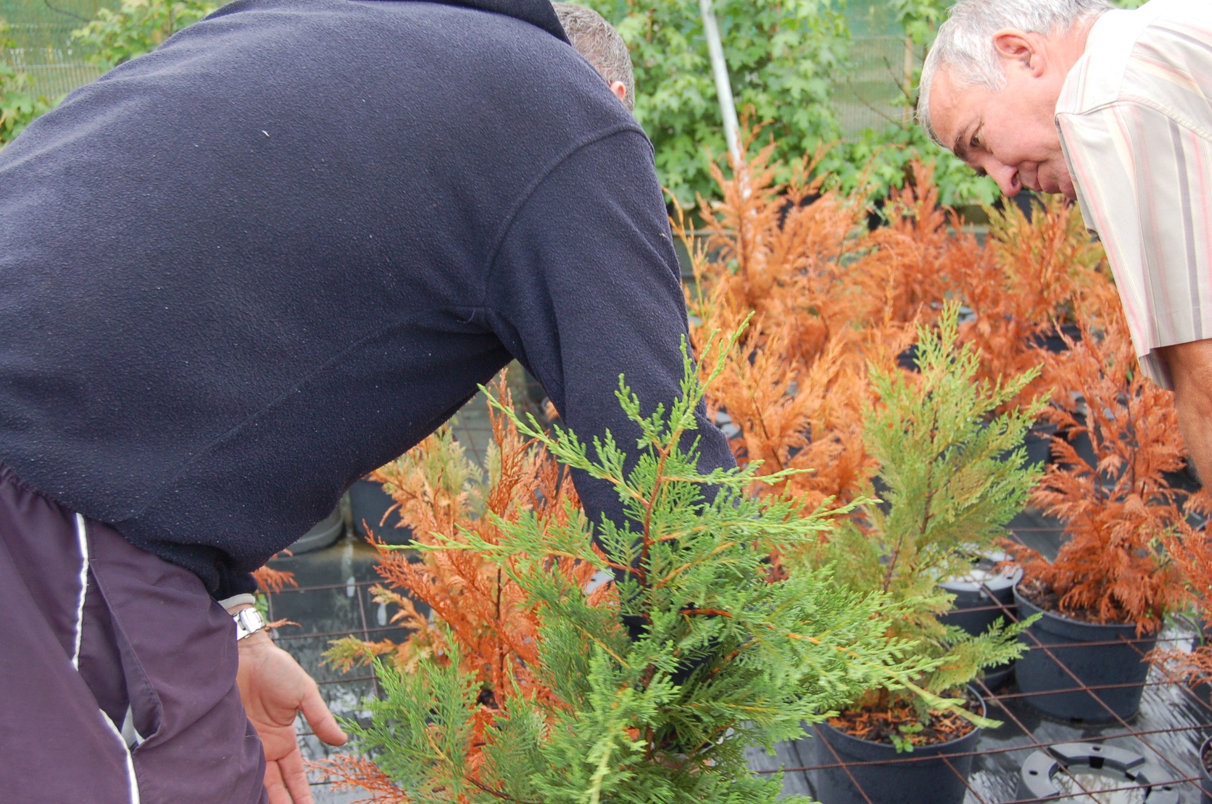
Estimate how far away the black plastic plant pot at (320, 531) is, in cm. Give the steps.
Edges: (290, 551), (341, 508)
Real size ≈ 26.2 cm
Size in pixels = sqrt((341 - 290)^2 + (551 - 508)^2) = 67 px
Focal length ≈ 990 px
Distance from the camera = focal length * real size / size in pixels = 990 * 26.2 / 67 = 387.1 cm
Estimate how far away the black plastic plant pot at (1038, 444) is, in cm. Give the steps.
Edges: (1041, 422), (1041, 462)
Real size ≈ 16.3 cm
Size in pixels = 462 - 422 = 40 px
Distance from the camera = focal length * real size / size in pixels = 990 * 16.3 / 40 = 403.4 cm
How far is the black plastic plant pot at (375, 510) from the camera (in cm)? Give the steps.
Edges: (362, 479), (395, 544)
Real size ≈ 28.1 cm
Size in pixels = sqrt((395 - 362)^2 + (544 - 479)^2) = 73 px
Distance from the camera = focal length * real size / size in pixels = 990 * 28.1 / 73 = 381.1 cm
